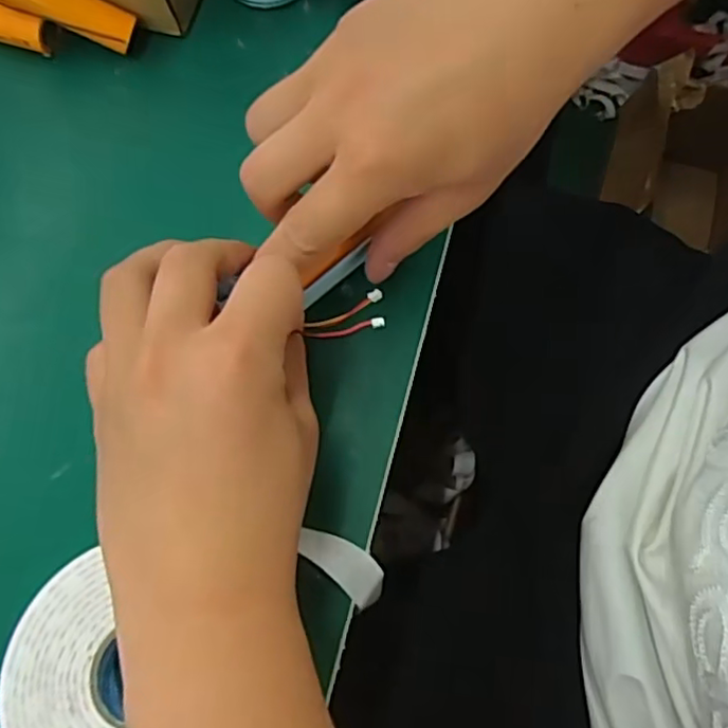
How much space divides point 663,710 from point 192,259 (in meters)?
0.331

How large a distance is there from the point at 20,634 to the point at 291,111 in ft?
0.795

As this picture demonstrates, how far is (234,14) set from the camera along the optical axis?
0.382 m

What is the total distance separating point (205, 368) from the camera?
0.217 meters

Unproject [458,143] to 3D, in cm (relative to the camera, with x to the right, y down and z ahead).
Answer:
(3.5, -8.2, 24.1)

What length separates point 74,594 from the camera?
0.290 m

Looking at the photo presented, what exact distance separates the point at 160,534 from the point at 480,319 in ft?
1.232

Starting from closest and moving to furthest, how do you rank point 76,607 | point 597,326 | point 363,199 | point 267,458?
point 267,458 → point 363,199 → point 76,607 → point 597,326

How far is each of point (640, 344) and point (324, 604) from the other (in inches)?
13.41

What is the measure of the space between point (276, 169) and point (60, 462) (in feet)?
0.576

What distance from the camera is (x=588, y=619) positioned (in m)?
0.385

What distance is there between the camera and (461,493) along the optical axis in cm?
63.2

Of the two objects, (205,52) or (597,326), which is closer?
(205,52)

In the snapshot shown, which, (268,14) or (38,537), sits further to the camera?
(268,14)

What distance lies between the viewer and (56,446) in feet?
1.064

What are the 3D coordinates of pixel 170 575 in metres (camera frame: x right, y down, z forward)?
(-0.061, 0.066, 0.214)

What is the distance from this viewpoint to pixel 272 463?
8.87 inches

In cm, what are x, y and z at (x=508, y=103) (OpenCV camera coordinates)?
(5.3, -9.7, 23.9)

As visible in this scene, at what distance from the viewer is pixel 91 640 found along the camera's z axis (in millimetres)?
285

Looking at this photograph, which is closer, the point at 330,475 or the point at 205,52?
the point at 330,475

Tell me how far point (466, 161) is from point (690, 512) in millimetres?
221

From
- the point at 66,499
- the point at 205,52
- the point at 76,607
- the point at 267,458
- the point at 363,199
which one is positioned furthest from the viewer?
the point at 205,52

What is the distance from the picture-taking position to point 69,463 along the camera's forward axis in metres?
0.321
